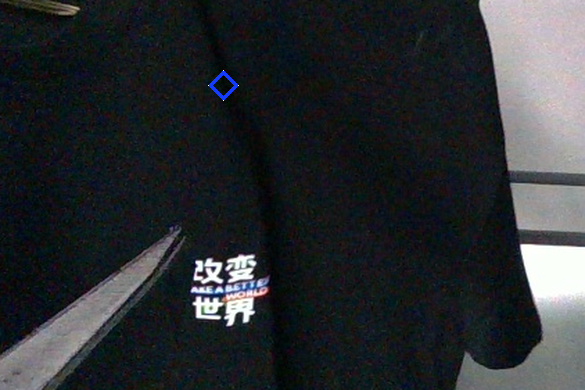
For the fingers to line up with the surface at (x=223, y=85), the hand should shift 6.8 cm to the left.
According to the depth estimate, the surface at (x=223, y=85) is 23.1 cm from the camera.
